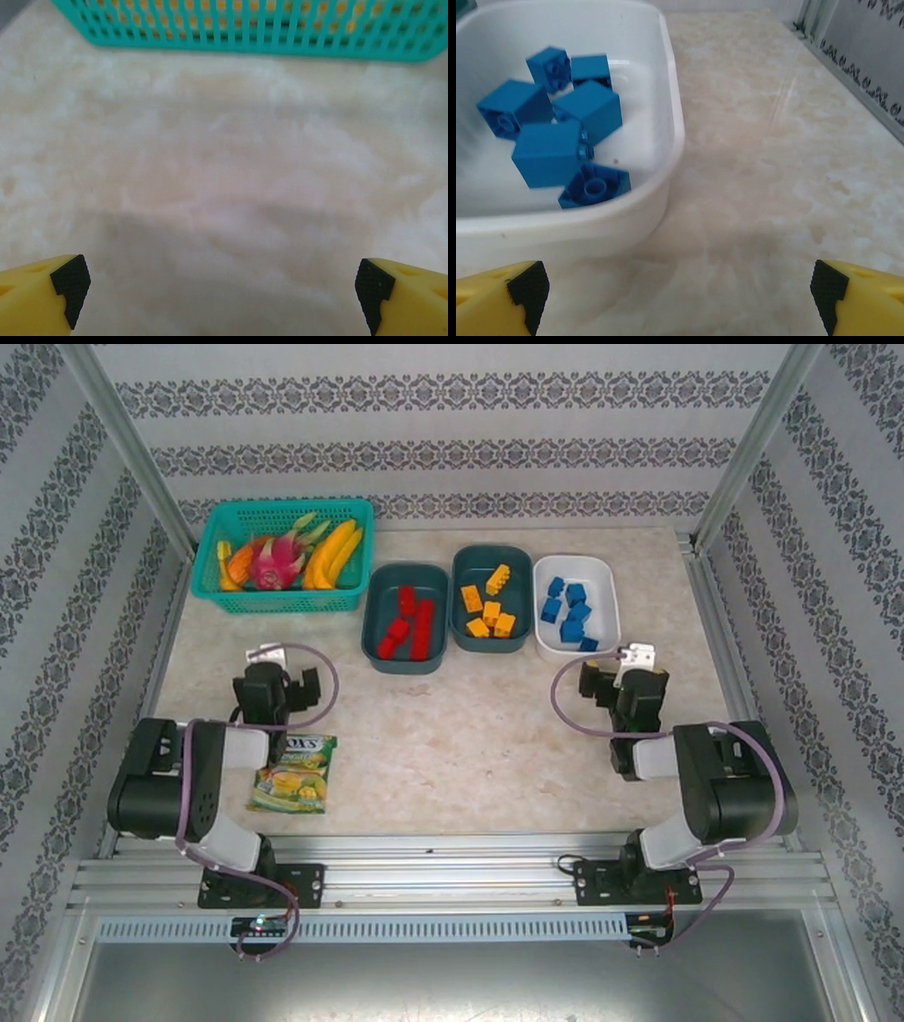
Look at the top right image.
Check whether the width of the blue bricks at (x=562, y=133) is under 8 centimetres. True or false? true
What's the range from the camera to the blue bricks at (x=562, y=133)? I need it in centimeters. roughly 17.9 centimetres
